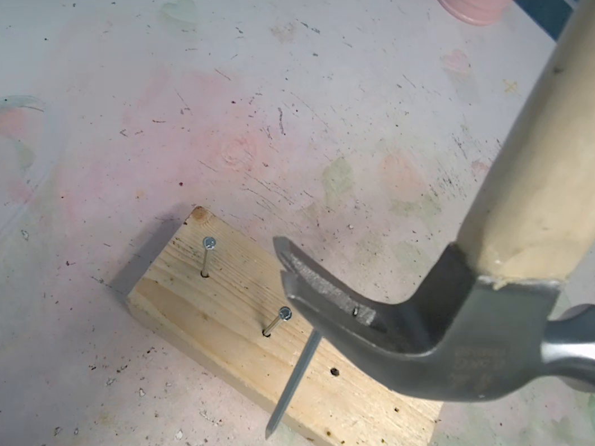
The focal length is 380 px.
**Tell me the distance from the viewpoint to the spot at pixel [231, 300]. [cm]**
23.0

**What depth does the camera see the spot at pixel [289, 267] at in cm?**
12.4

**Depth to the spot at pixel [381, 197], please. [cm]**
34.9

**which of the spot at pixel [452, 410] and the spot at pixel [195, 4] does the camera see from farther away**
spot at pixel [195, 4]

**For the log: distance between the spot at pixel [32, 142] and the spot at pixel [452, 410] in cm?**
37.0

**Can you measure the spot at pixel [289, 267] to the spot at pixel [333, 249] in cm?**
19.1

